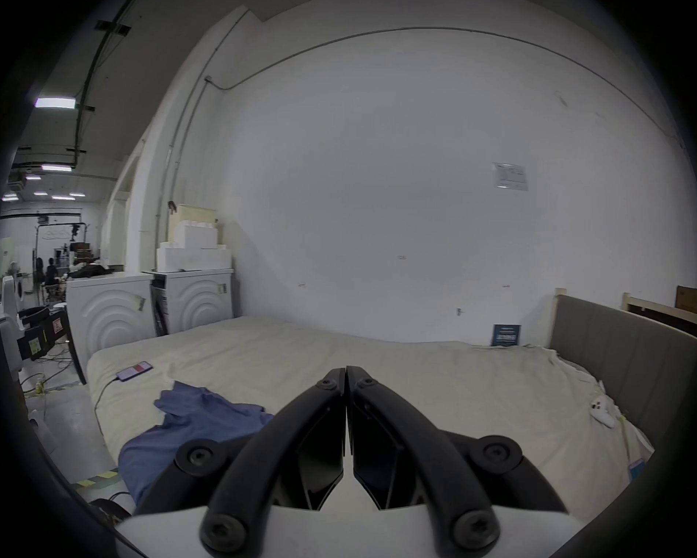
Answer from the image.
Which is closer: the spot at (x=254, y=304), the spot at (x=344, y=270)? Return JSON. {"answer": "spot at (x=344, y=270)"}
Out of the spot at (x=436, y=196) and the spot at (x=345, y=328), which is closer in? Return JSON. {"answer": "spot at (x=436, y=196)"}
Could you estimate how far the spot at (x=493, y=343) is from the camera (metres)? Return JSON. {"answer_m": 1.0}
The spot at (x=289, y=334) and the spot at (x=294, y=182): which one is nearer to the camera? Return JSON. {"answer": "spot at (x=289, y=334)"}
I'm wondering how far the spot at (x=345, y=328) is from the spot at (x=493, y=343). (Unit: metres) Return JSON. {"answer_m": 0.9}
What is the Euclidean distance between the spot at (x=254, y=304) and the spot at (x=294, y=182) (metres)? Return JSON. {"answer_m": 1.0}
